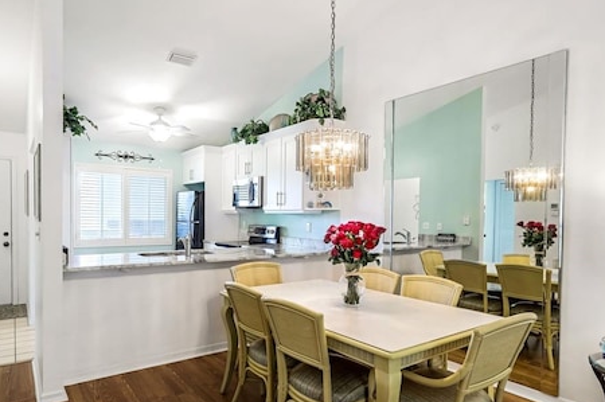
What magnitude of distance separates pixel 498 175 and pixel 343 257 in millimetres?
1514

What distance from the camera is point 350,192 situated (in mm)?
4455

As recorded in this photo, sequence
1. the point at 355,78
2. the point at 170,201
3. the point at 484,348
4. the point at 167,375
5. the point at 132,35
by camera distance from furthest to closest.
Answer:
the point at 170,201, the point at 355,78, the point at 132,35, the point at 167,375, the point at 484,348

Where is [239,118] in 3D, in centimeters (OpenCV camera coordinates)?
(-89, -114, 564)

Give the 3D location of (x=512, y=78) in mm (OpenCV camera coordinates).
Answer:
(1500, -869, 3087)

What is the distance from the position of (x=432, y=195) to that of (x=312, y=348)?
89.4 inches

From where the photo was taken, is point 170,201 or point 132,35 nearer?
point 132,35

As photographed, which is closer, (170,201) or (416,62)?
(416,62)

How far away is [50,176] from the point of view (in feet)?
8.38

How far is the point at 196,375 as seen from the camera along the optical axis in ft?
9.98

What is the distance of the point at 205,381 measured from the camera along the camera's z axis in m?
2.95

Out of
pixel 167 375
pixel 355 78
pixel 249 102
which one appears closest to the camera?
pixel 167 375

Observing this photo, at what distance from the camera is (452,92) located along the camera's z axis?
349 centimetres

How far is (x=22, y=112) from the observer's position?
4823 millimetres

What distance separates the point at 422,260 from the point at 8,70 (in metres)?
4.61

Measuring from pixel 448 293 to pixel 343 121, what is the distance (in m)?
2.37

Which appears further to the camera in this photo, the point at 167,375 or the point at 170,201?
the point at 170,201

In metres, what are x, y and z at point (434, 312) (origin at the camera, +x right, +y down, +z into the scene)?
(0.77, 0.66, 2.37)

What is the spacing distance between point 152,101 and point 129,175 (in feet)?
6.27

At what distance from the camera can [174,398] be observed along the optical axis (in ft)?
8.71

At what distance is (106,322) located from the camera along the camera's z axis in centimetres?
300

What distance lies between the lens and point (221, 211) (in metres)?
6.15

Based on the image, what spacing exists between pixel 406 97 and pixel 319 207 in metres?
1.45
